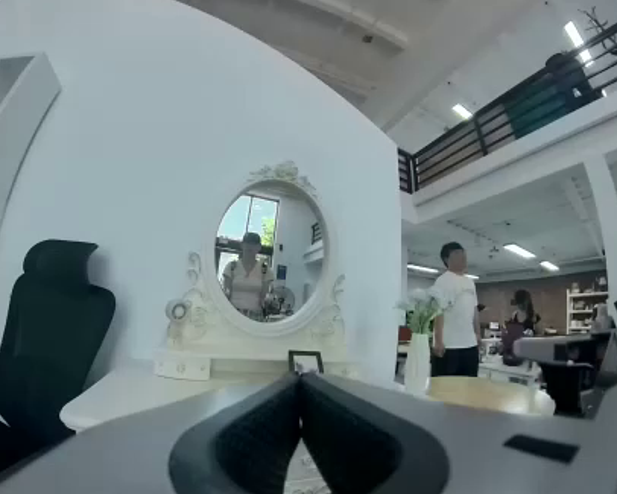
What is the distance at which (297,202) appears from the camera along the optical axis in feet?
3.45

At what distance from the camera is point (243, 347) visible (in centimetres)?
78.6

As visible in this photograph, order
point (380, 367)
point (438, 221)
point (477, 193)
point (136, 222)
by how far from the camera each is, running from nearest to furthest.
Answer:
point (136, 222), point (380, 367), point (477, 193), point (438, 221)

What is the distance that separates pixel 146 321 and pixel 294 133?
1.08 metres

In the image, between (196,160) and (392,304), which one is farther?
(392,304)

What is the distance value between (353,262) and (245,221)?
528mm

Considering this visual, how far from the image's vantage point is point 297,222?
1.03 meters

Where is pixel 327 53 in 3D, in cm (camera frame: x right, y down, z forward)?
(39.1, -367.8, 366.8)

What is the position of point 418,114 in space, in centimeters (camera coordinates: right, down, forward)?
(219.2, -263.3, 401.7)

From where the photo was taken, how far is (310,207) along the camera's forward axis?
104.5 cm

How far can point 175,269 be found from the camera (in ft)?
2.58

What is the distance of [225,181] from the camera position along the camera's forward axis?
92.3 centimetres

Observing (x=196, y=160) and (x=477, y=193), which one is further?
(x=477, y=193)

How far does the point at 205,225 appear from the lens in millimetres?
819

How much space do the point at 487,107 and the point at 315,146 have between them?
361.1 centimetres

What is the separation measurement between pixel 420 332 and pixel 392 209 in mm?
771

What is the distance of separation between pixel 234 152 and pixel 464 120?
13.115 feet

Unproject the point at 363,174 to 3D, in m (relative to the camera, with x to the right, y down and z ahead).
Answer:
(0.306, -0.403, 1.228)

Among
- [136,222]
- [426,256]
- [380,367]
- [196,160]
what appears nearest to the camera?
[136,222]

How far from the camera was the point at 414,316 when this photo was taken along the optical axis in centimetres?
70.2

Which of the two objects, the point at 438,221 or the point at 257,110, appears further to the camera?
the point at 438,221

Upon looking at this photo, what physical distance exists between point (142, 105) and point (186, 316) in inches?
39.42

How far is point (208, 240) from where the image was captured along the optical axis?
811mm
